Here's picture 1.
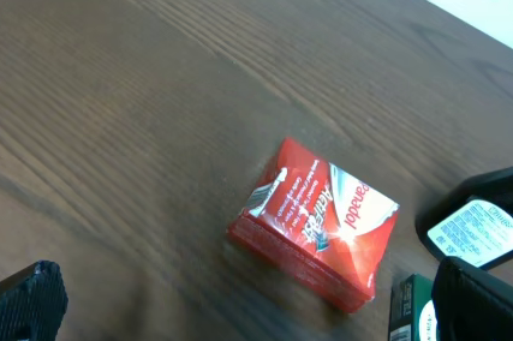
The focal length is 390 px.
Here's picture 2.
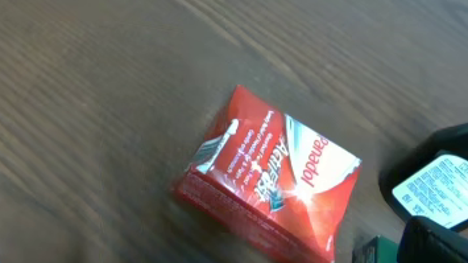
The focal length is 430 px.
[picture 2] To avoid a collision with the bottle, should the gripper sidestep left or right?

Left.

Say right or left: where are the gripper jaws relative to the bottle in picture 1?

Left.

